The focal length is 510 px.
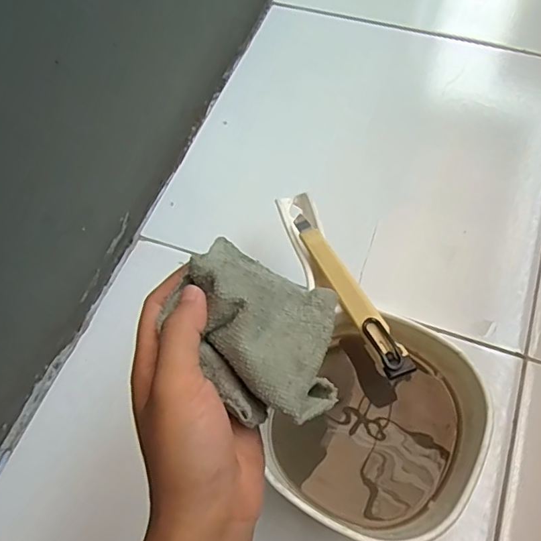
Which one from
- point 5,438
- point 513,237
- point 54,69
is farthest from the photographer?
point 513,237

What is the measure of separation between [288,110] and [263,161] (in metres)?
0.076

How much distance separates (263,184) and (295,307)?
1.182 feet

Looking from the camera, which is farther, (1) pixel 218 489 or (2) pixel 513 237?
(2) pixel 513 237

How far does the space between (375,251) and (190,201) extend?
213mm

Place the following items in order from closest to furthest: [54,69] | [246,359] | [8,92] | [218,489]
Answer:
1. [218,489]
2. [246,359]
3. [8,92]
4. [54,69]

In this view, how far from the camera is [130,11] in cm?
47.1

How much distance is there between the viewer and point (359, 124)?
2.052 ft

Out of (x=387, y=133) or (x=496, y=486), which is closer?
(x=496, y=486)

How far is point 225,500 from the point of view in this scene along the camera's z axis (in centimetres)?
21.7

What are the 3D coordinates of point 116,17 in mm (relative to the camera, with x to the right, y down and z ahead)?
(-137, -225, 455)

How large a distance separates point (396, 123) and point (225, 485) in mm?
521

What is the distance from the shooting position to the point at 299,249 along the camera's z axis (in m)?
0.399

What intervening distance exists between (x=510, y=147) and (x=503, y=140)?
1.1 centimetres

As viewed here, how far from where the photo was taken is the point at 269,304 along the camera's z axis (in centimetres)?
25.6

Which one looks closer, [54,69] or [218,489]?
[218,489]

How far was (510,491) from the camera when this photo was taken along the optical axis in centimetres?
40.3

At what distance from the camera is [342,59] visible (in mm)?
636

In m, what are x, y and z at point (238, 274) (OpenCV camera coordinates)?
(-0.016, 0.002, 0.258)

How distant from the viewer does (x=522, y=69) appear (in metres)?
0.610

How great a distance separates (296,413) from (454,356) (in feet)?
0.545

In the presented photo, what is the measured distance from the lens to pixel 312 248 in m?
0.387

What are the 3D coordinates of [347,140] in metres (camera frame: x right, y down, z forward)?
(0.095, -0.159, 0.622)
